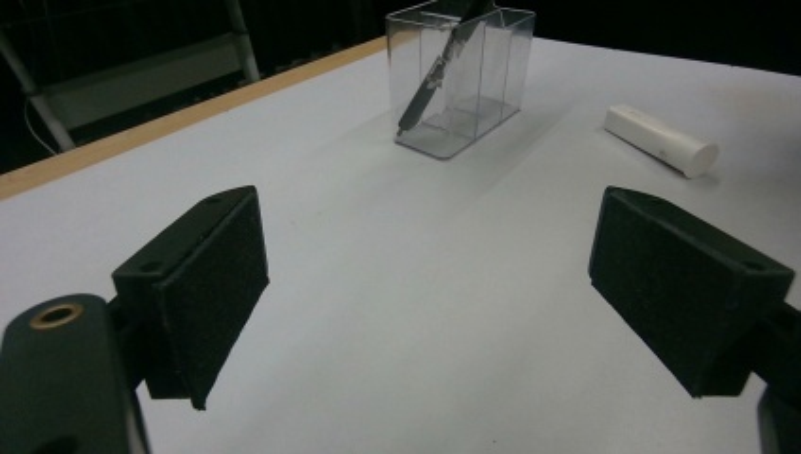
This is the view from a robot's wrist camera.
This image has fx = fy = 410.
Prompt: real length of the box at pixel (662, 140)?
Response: Approx. 90 millimeters.

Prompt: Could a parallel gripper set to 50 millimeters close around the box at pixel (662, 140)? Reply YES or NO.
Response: YES.

